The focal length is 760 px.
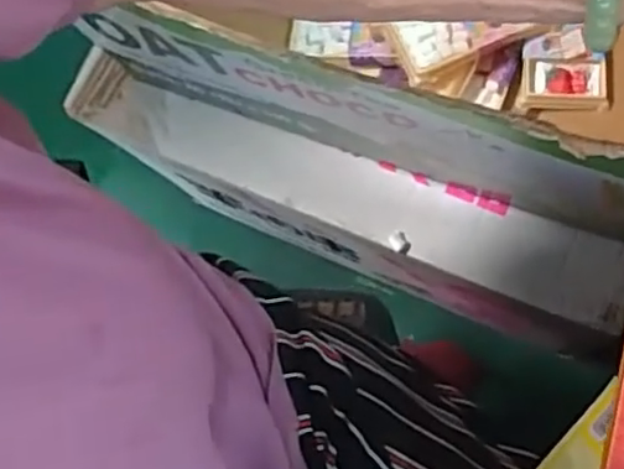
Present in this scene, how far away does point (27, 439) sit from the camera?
0.237 metres

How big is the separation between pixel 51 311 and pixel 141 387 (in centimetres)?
4.0

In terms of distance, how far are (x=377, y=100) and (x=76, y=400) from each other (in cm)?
28.1

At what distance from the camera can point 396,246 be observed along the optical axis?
0.638m

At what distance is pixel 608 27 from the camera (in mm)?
223

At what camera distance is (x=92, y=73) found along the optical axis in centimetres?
72.9

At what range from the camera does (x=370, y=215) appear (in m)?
0.659

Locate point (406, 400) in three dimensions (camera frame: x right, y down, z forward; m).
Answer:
(0.056, 0.097, 0.437)

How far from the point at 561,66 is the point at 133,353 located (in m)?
0.480

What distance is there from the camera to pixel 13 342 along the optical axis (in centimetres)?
23.5

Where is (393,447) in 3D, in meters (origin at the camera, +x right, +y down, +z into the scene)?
(0.045, 0.115, 0.407)

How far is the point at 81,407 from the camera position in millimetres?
248

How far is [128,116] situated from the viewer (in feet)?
2.457

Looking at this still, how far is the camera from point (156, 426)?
270mm

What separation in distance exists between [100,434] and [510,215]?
0.453 meters

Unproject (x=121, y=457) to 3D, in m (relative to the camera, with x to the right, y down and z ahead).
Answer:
(-0.058, 0.071, 0.259)
